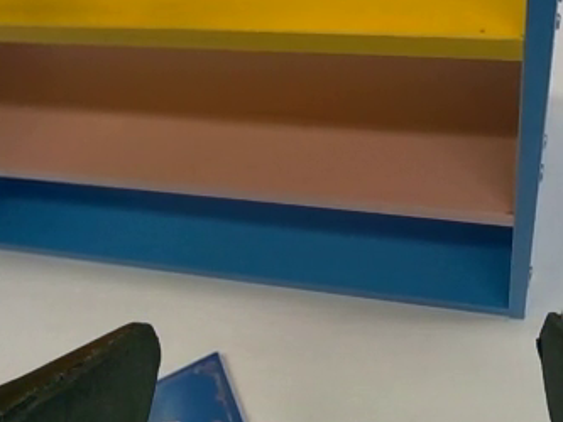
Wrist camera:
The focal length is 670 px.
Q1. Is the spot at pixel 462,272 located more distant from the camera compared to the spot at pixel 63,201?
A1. No.

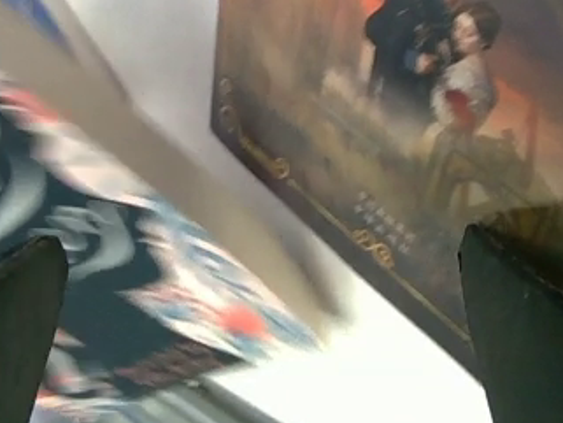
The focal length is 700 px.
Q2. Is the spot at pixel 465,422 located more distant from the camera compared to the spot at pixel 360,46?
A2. Yes.

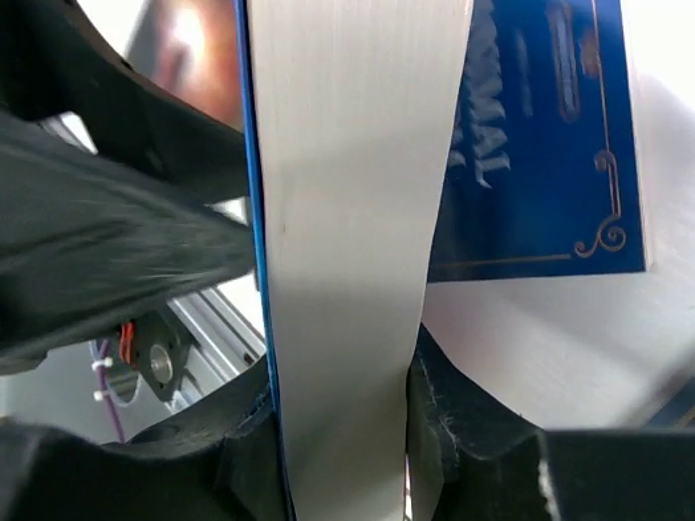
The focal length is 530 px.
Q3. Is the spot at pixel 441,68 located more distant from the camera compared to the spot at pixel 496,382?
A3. No.

